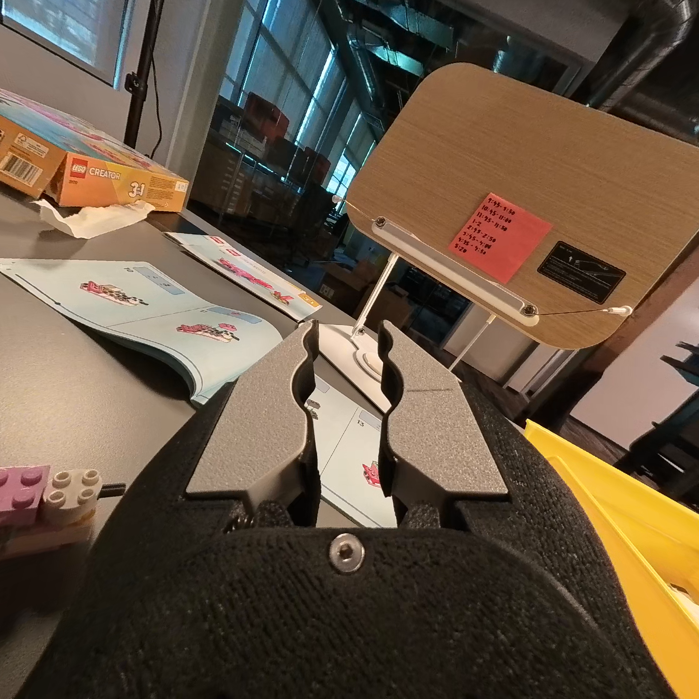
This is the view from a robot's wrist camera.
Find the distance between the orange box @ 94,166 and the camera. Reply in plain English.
The estimated depth of the orange box @ 94,166 from the camera is 34.5cm.
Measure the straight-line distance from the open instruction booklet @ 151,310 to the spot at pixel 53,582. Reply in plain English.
Measured in 3D, the distance from the open instruction booklet @ 151,310 to the spot at pixel 53,582 is 20.9cm.
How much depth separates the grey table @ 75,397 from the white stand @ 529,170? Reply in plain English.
Relative to the grey table @ 75,397, the white stand @ 529,170 is further back by 16.4cm.
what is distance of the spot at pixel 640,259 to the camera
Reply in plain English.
The spot at pixel 640,259 is at a depth of 29.2cm.
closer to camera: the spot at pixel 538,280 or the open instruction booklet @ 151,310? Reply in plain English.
Between the spot at pixel 538,280 and the open instruction booklet @ 151,310, the lens is nearest to the open instruction booklet @ 151,310.
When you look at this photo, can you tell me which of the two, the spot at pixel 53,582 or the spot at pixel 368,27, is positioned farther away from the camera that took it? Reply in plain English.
From the camera's viewpoint, the farther of the spot at pixel 53,582 and the spot at pixel 368,27 is the spot at pixel 368,27.
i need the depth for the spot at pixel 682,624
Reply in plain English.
The estimated depth of the spot at pixel 682,624 from the camera is 9.9cm.
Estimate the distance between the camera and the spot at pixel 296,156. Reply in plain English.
The spot at pixel 296,156 lies at roughly 416.6cm from the camera.
